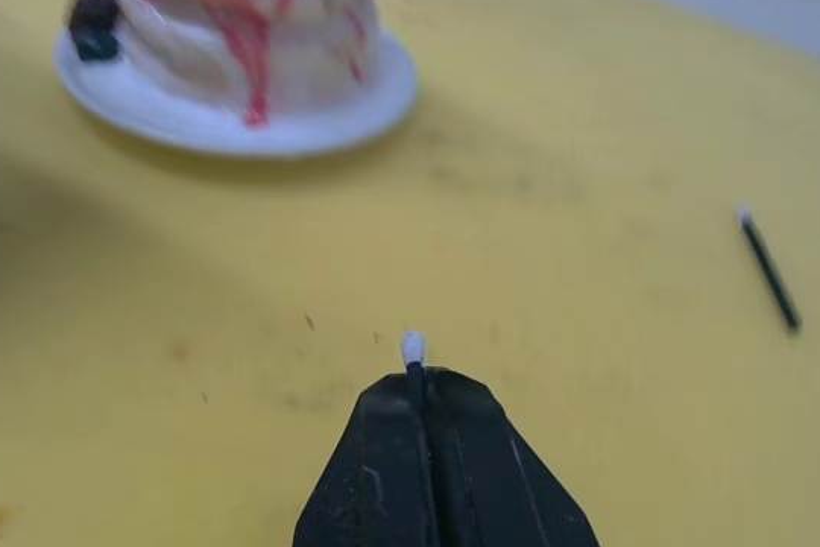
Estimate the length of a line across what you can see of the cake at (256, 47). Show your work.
Real size ≈ 8.1 cm
Opposite edges: (120, 47), (377, 47)
Size in pixels = 377 - 120 = 257 px
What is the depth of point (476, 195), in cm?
19.5
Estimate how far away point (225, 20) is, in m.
0.16
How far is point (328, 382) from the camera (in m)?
0.14
